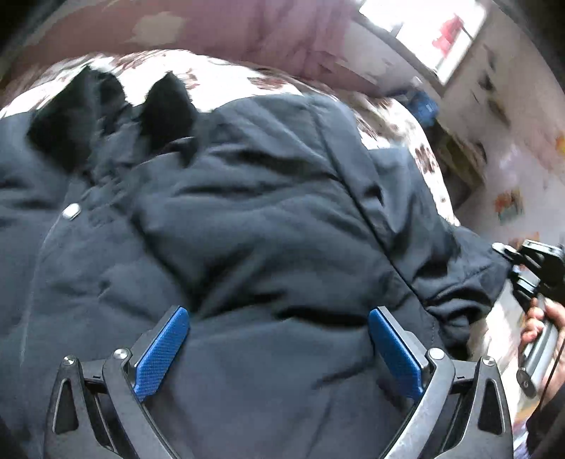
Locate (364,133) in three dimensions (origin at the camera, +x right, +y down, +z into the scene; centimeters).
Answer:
(27.8, -36.2, 60.4)

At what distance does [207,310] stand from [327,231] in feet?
0.249

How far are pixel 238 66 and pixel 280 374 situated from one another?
73.3 centimetres

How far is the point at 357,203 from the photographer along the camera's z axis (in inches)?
4.71

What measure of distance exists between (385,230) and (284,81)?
1.992 feet

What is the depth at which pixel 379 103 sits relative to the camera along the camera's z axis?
2.443 ft

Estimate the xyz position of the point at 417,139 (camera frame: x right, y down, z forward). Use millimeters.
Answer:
(555, -423, 668)

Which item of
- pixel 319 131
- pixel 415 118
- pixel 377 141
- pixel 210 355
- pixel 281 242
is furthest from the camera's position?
pixel 415 118

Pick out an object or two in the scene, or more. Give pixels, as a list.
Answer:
- sleeve (456, 282)

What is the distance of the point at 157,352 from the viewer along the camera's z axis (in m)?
0.070

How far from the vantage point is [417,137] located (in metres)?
0.669

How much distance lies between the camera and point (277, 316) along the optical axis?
10.5cm

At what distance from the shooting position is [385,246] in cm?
11.7

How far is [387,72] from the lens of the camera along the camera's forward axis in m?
0.764

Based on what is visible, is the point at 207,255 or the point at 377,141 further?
the point at 377,141

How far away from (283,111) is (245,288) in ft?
0.405

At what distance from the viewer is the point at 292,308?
0.104 metres

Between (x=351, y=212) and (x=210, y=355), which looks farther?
(x=351, y=212)
